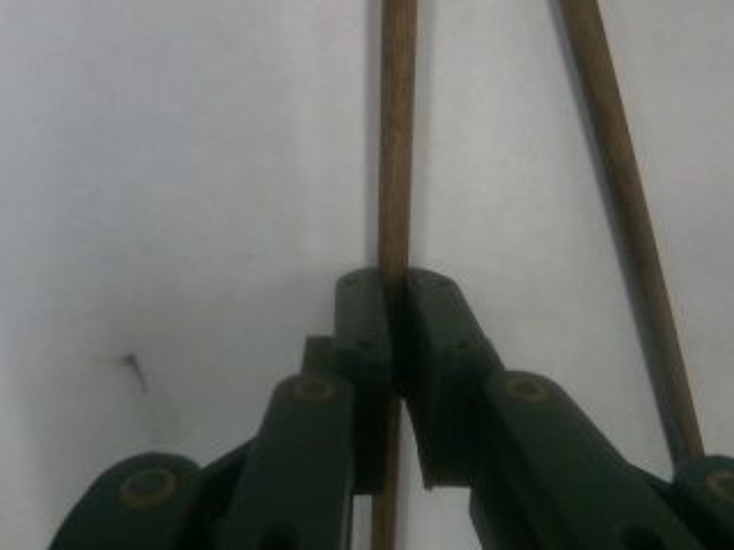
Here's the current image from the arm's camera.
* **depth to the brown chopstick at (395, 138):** 10.5 cm
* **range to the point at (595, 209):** 11.2 cm
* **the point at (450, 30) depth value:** 10.5 cm
